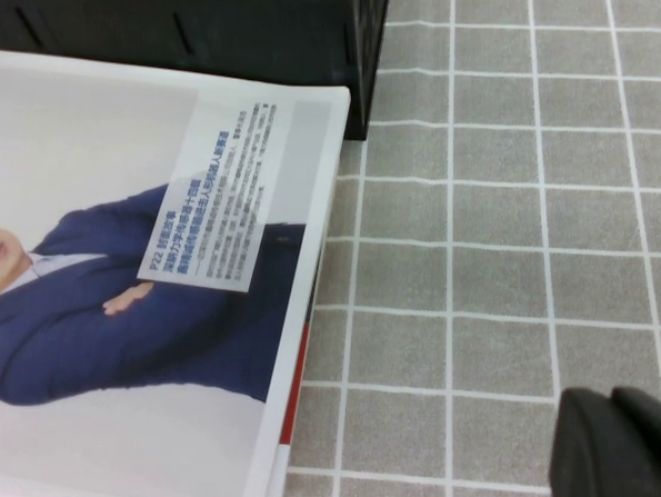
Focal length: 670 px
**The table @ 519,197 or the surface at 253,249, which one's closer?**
surface at 253,249

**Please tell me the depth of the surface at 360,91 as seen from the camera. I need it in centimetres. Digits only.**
35.4

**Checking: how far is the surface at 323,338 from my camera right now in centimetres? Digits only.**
33.4

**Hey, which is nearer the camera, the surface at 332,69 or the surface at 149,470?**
surface at 149,470

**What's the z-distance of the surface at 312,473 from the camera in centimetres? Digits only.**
30.3

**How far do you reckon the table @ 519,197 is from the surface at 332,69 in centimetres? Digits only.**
12.3

